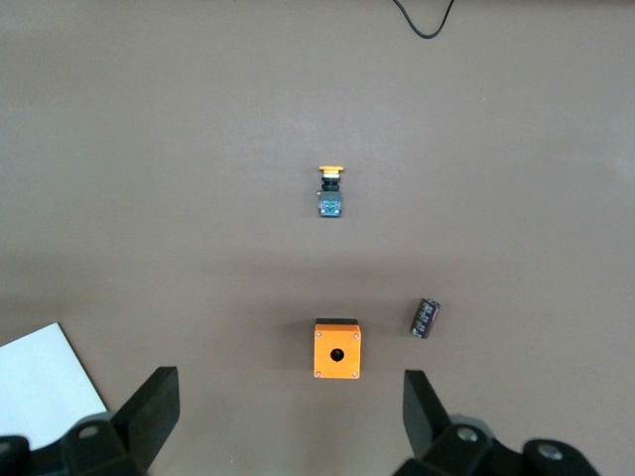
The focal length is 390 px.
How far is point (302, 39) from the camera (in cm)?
60.5
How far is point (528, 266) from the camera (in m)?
0.644
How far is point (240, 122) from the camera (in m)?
0.624
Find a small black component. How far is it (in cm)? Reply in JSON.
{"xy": [429, 307], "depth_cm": 63.6}
